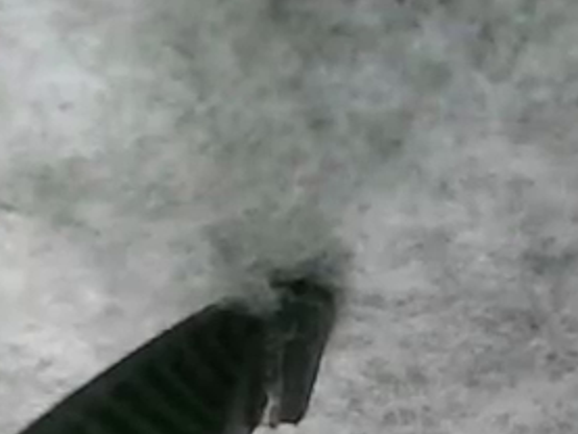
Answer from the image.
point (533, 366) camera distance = 5.5 in
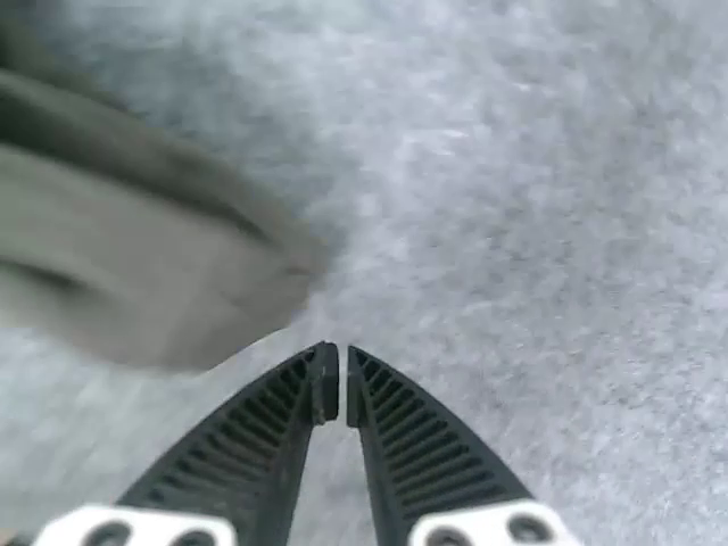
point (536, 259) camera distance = 8.7 in
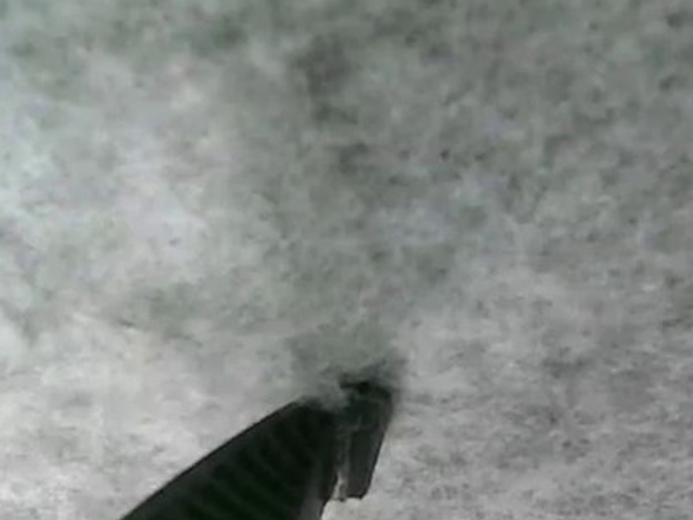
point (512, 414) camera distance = 5.1 in
